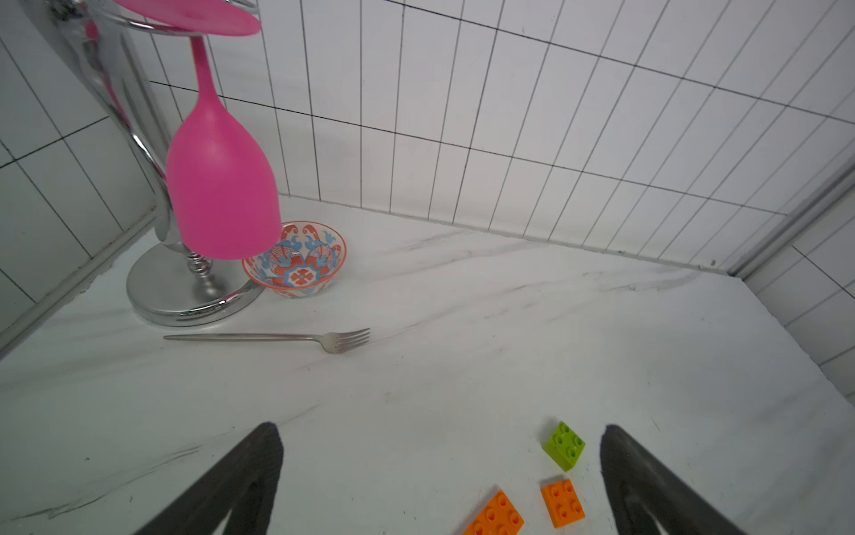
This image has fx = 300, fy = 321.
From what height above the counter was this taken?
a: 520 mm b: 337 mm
b
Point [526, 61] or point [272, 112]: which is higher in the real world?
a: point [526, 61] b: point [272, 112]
a
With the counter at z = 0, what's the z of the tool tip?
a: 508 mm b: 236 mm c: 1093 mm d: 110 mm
b
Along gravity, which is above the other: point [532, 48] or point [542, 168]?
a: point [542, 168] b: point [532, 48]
b
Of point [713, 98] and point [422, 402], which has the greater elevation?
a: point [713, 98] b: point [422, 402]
a
